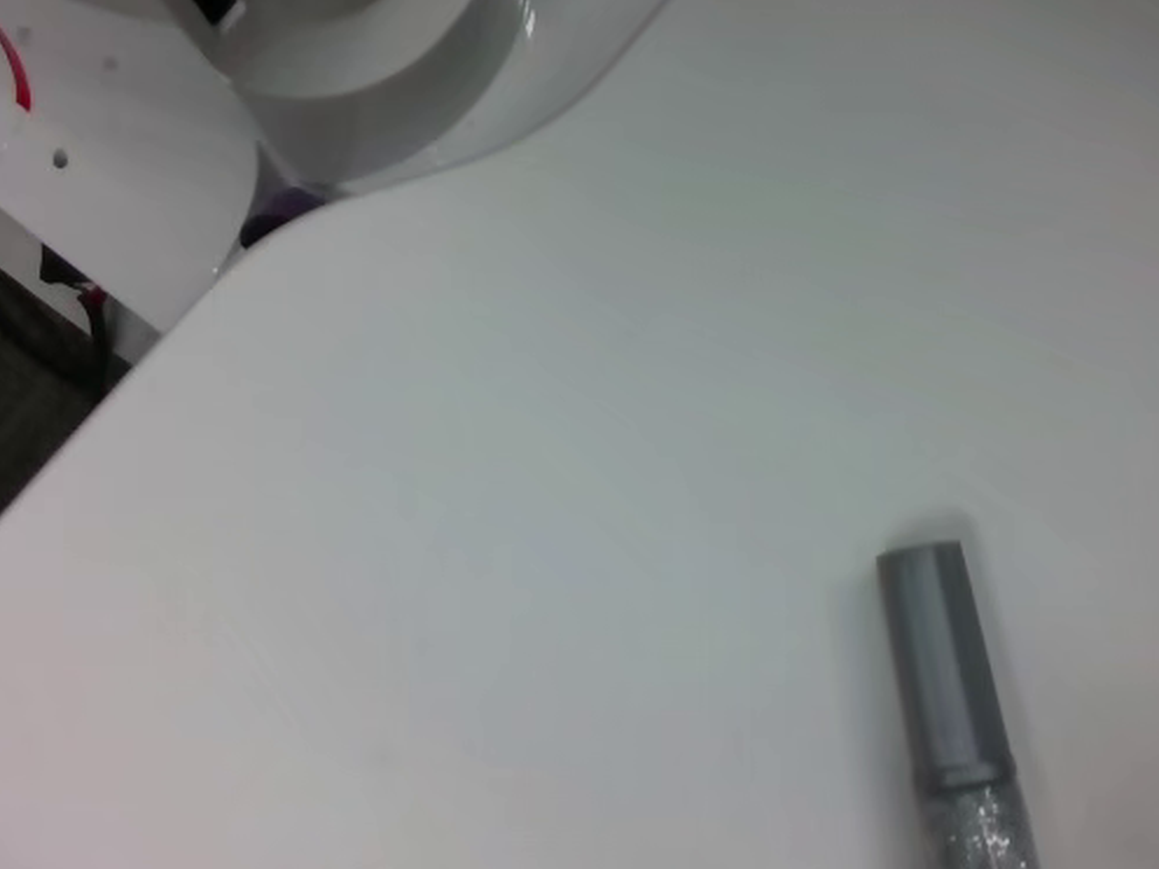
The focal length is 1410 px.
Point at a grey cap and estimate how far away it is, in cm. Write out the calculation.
Position in the image: (954, 722)
Edge pixels: (916, 548), (968, 785)
Size in pixels = sqrt((968 - 916)^2 + (785 - 548)^2) = 243 px
Real size ≈ 3.3 cm
Distance from the camera = focal length * real size / size in pixels = 1410 * 3.3 / 243 = 19.1 cm
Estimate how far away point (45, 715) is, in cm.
20.3
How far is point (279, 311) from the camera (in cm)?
21.5
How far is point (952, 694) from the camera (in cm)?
19.5
